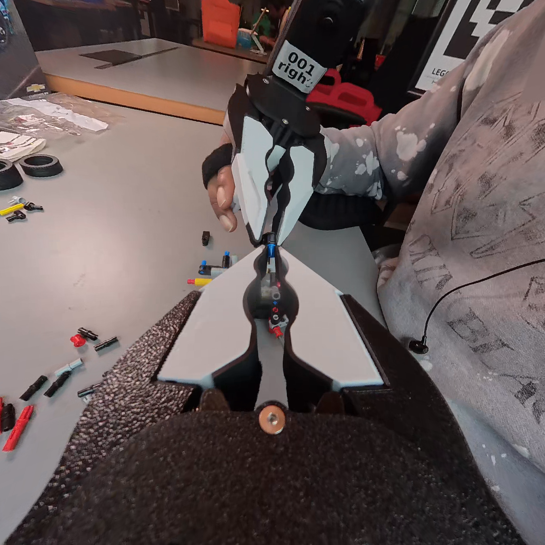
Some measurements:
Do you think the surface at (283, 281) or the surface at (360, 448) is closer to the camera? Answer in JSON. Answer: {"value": "surface at (360, 448)"}
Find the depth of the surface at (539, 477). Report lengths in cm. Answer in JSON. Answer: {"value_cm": 15.4}
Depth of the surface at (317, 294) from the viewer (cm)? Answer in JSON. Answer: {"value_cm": 9.5}
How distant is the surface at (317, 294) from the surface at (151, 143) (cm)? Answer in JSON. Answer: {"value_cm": 51.5}
